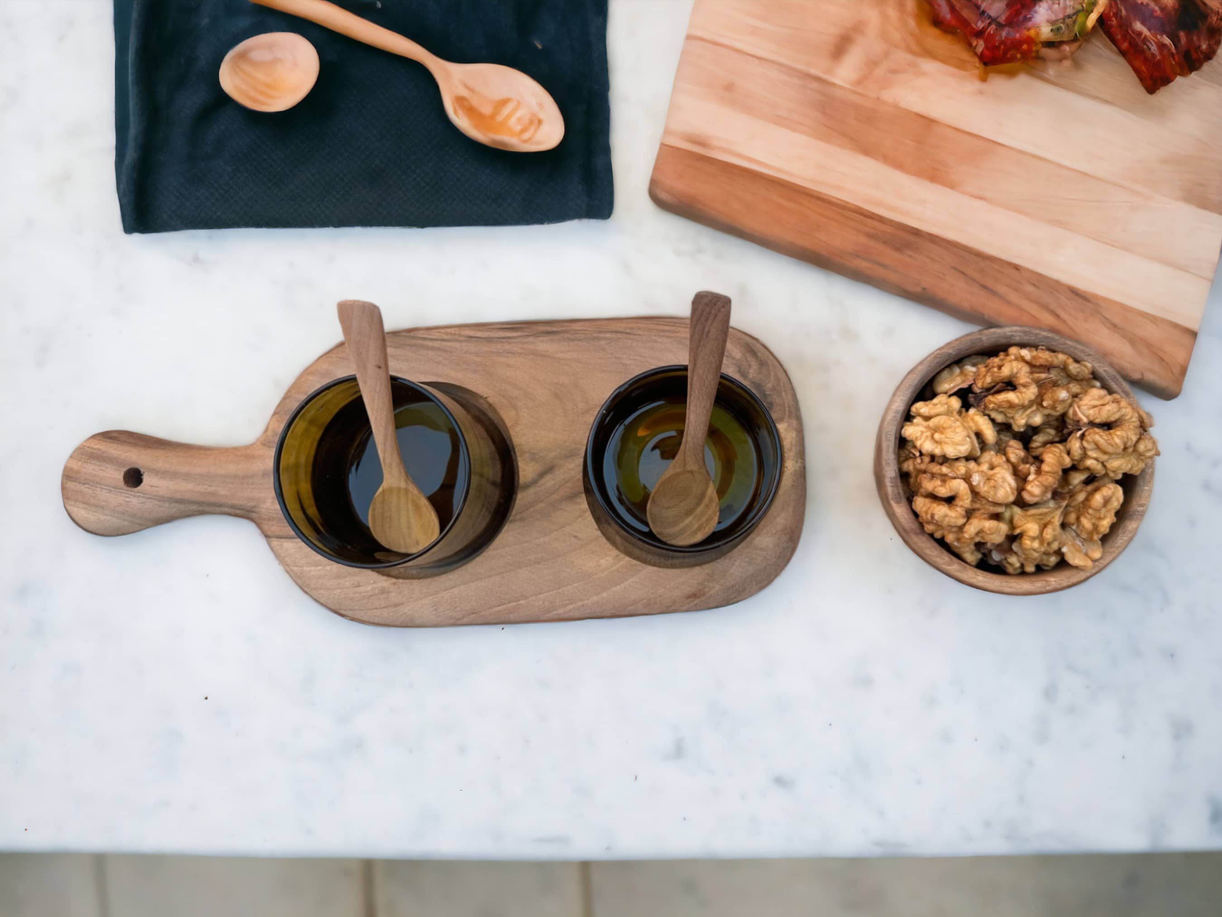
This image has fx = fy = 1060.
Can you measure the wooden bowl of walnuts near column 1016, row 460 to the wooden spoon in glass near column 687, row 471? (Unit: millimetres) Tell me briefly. Looks like 174 millimetres.
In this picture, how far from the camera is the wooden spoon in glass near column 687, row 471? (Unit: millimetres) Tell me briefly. Looks like 460 millimetres.
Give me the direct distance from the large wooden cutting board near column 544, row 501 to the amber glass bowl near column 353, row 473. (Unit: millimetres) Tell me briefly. Around 97 millimetres, point to point.
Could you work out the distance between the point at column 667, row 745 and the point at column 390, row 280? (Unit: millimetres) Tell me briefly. Around 305 millimetres, point to point.
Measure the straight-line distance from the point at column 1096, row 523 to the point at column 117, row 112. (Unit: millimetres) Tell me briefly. About 571 millimetres, straight-line.
